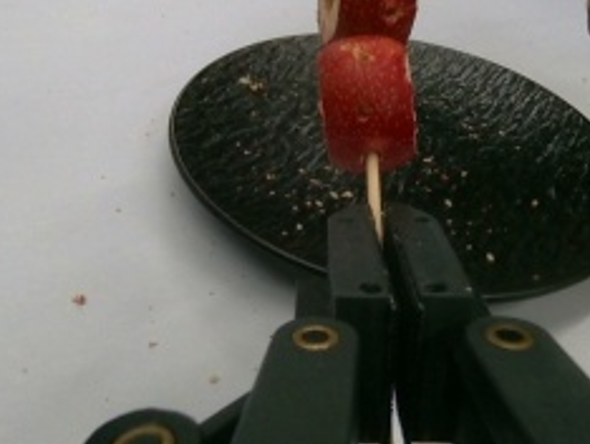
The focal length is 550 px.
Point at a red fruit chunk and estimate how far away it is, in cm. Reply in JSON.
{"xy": [361, 61], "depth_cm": 10.3}
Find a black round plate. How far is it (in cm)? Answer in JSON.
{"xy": [515, 175], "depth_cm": 25.6}
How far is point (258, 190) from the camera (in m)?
0.218
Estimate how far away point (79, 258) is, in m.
0.200
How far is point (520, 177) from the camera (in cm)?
25.5
